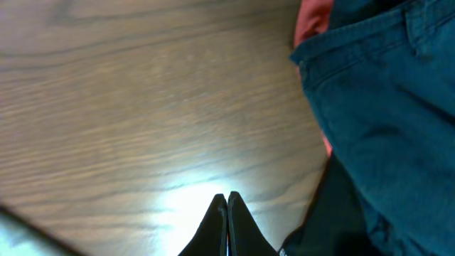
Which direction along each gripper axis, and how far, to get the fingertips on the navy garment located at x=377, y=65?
10.5cm right, then 4.4cm up, then 9.2cm forward
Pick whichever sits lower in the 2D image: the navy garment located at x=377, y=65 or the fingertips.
The fingertips
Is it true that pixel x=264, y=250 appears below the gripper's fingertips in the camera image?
Yes
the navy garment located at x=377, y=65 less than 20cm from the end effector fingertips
Yes
